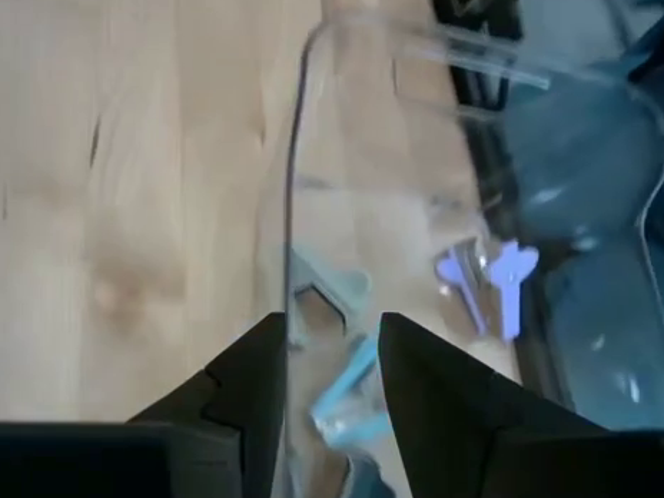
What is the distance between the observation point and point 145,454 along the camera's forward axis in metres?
0.034

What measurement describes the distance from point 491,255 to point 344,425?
144 mm

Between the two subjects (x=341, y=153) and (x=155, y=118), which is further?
(x=341, y=153)

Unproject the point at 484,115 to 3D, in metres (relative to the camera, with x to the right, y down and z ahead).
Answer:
(0.106, -0.094, 0.336)

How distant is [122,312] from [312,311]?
93 mm

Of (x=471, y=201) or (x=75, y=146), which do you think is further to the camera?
(x=471, y=201)

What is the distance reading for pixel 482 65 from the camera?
13.73 inches

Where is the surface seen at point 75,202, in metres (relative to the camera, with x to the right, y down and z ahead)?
(-0.124, -0.022, 0.212)

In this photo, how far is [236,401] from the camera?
0.207ft

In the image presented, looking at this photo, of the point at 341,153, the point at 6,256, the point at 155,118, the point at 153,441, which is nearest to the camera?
the point at 153,441

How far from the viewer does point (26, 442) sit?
0.033 meters

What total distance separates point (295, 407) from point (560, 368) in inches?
6.63

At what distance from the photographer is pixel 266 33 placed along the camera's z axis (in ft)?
0.946

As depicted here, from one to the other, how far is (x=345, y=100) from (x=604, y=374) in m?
0.233

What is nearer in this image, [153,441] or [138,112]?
[153,441]

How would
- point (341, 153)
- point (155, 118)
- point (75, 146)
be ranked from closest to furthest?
point (75, 146), point (155, 118), point (341, 153)

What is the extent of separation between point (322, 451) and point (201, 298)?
92 mm

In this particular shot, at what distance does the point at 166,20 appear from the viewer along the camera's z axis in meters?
0.264

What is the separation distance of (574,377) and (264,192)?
21.5 cm

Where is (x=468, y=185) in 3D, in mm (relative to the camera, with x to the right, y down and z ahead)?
(87, -41, 309)

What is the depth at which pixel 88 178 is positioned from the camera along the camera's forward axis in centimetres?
21.8

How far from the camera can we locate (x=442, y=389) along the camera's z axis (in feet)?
0.240

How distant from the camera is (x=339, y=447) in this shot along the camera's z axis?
0.218 metres
